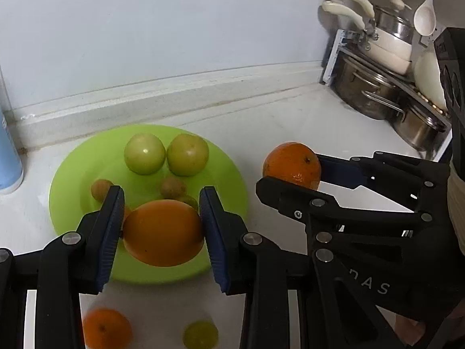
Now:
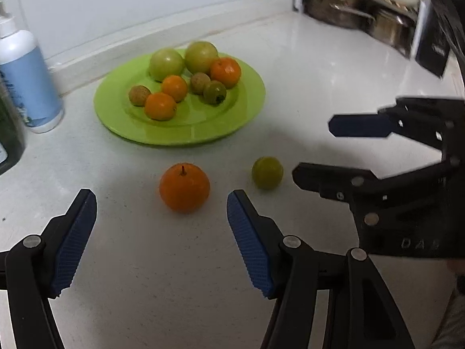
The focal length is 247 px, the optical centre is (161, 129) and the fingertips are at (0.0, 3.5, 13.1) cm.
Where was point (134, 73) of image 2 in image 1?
[110, 149]
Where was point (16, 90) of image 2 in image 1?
out of view
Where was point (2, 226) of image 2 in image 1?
out of view
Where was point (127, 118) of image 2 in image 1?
[80, 213]
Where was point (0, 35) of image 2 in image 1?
out of view
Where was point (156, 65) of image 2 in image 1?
[129, 155]
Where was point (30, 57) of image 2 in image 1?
out of view
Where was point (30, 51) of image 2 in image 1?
out of view
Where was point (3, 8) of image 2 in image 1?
out of view
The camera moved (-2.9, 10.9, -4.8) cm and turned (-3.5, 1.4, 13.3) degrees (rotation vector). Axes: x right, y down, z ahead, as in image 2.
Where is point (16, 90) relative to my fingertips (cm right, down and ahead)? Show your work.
In image 1: out of view, so can't triangulate
Depth ≈ 25.5 cm
Right of the camera ≈ -17.3 cm
Down from the camera ≈ -4.7 cm
From the fingertips = (right, down, depth) - fingertips = (-17.3, -4.7, 25.5) - (0.0, 3.5, 13.1) = (-17.3, -8.2, 12.4) cm
Would the fingertips close on that exact spot? no
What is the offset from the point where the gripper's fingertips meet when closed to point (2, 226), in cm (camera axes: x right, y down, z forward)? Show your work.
In image 1: out of view, so can't triangulate
Depth ≈ 20.0 cm
Right of the camera ≈ -16.3 cm
Down from the camera ≈ 9.9 cm
From the fingertips = (right, down, depth) - fingertips = (-16.3, 9.9, 20.0) - (0.0, 3.5, 13.1) = (-16.3, 6.4, 6.9) cm
Would the fingertips close on that exact spot? no
